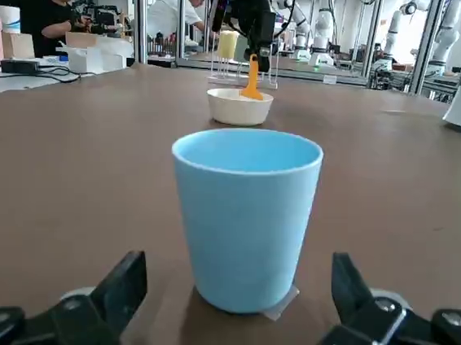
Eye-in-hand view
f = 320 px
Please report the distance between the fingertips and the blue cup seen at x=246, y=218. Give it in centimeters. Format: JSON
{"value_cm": 3.2}
